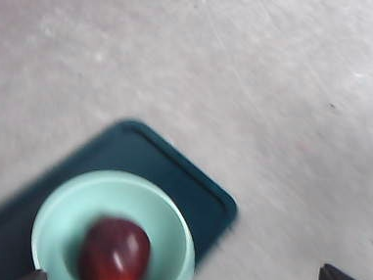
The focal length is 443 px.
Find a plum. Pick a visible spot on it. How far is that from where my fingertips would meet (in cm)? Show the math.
Where the fingertips would meet: at (189, 279), depth: about 12.3 cm
Plum: at (114, 256), depth: about 35.1 cm
Forward = object depth - fingertip depth = 35.1 - 12.3 = 22.8 cm
Right of the fingertips: about -5.7 cm
Down from the fingertips: about 3.7 cm
Distance = sqrt(forward^2 + right^2 + down^2) = sqrt(22.8^2 + (-5.7)^2 + 3.7^2) = 23.8 cm
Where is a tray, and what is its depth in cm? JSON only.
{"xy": [188, 183], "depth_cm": 46.2}
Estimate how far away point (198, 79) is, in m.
0.559
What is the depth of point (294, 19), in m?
0.695
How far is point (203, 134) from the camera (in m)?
0.510
